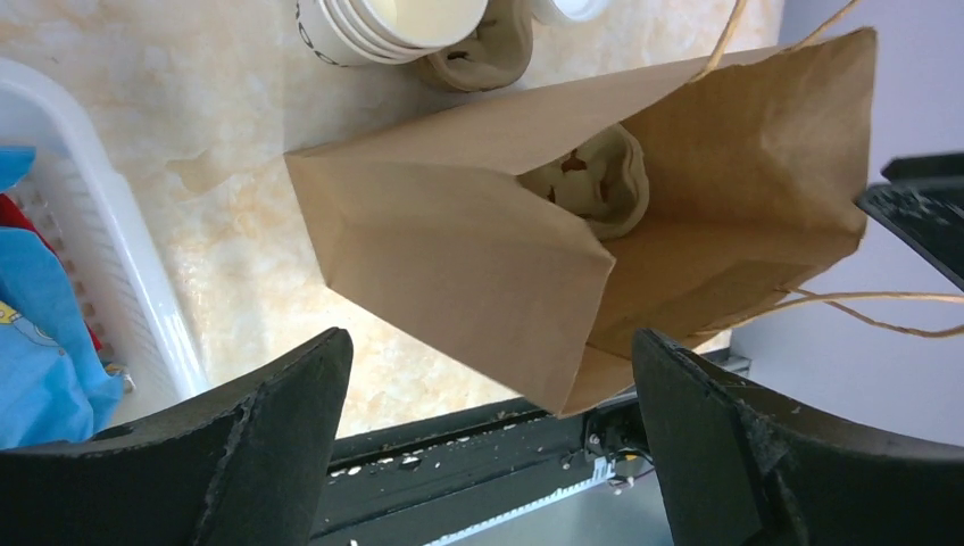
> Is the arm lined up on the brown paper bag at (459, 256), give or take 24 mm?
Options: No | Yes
No
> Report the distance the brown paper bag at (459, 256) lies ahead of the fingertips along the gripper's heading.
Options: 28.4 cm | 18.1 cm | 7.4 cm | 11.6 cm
7.4 cm
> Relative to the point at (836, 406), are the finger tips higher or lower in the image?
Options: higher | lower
higher
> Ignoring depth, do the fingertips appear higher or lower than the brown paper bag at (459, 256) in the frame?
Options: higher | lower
lower
